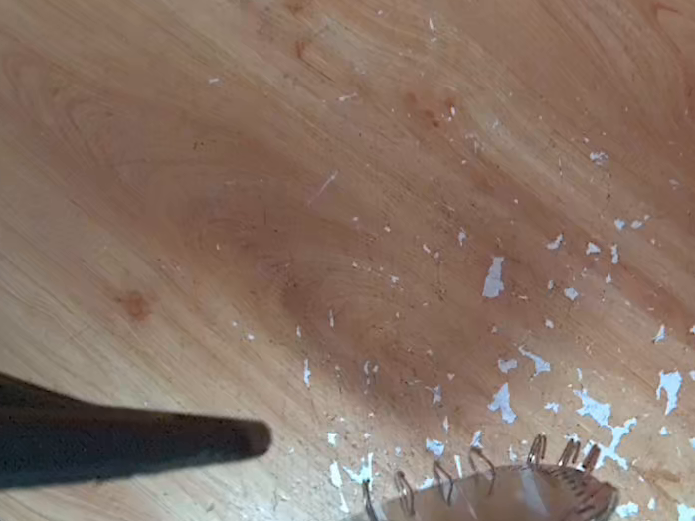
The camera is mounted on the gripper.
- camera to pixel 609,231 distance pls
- 307 mm
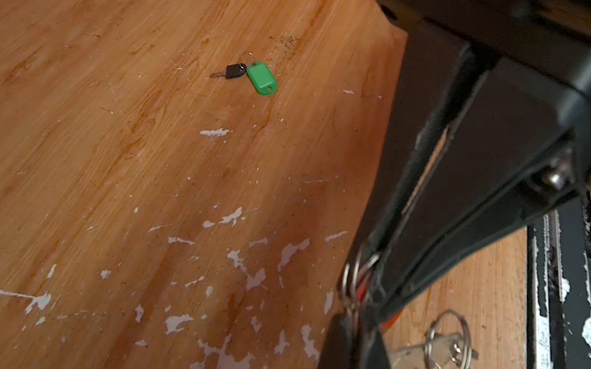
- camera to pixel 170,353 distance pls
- 298 mm
